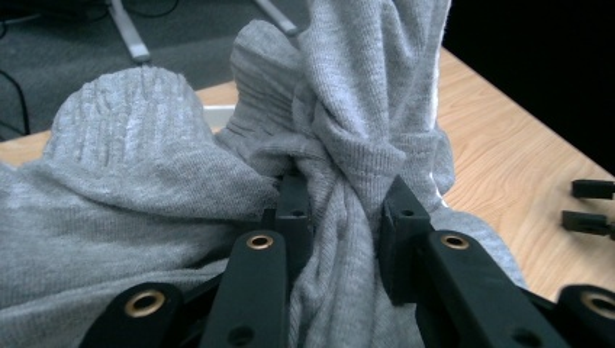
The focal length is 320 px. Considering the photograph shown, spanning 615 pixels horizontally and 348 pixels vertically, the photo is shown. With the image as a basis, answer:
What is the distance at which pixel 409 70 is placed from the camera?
0.09 meters

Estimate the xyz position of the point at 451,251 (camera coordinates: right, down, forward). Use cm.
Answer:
(3.1, 1.7, 6.7)

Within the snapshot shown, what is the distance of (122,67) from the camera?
1.25 meters

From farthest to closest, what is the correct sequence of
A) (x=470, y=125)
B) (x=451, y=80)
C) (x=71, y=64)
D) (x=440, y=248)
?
(x=71, y=64) > (x=451, y=80) > (x=470, y=125) > (x=440, y=248)

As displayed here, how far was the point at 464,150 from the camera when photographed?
1.379 feet

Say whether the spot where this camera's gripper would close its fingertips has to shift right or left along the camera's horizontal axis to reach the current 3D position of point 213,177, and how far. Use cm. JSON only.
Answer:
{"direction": "left", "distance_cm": 4.0}

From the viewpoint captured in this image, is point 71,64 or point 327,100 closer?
point 327,100

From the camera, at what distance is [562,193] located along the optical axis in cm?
40.5

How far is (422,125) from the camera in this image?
0.312 ft

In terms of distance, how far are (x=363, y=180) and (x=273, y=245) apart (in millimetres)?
31

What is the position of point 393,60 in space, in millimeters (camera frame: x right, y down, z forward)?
(25, -33, 90)

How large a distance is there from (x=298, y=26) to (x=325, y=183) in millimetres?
1748

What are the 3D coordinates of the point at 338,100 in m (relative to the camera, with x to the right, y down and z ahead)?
(0.008, -0.020, 0.085)

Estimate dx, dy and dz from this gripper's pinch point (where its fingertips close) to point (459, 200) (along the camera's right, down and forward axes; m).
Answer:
(0.167, 0.023, 0.254)

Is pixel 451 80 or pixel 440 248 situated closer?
pixel 440 248

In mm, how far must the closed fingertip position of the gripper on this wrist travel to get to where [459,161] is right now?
346

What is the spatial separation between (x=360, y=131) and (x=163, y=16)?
1.77 metres

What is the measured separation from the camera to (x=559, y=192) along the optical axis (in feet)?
1.33

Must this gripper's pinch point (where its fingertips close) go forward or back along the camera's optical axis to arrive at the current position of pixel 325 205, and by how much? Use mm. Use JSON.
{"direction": "back", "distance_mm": 25}

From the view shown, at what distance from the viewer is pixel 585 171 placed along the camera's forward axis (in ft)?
1.44

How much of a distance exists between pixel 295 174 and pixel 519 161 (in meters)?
0.44

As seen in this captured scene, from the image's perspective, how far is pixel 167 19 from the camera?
1.51 m

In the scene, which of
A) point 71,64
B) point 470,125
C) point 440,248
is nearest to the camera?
point 440,248

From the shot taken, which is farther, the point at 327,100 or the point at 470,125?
the point at 470,125

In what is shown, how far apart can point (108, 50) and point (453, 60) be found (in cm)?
135.5

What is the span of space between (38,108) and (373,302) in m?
1.40

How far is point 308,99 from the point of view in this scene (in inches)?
3.84
